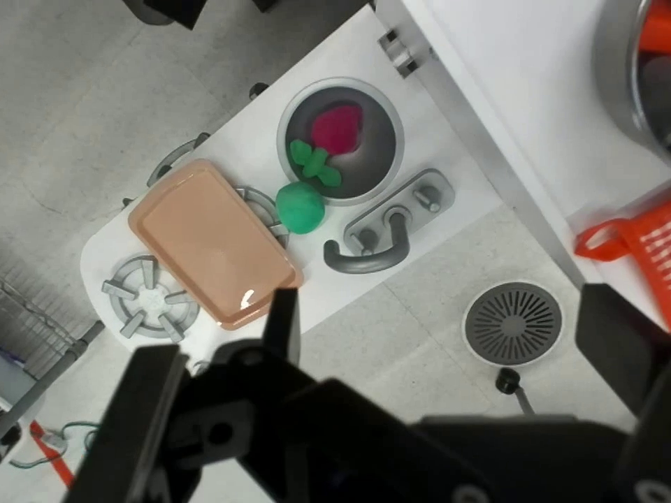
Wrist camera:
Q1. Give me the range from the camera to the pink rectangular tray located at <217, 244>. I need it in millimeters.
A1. ~701 mm

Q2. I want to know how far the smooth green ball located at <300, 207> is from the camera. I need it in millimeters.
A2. ~650 mm

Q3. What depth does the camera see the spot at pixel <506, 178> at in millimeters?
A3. ~360 mm

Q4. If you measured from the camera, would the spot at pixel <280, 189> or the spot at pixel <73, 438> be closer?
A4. the spot at pixel <280, 189>

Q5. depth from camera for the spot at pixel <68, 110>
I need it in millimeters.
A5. ~1150 mm

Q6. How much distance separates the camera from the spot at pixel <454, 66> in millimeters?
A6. ~261 mm

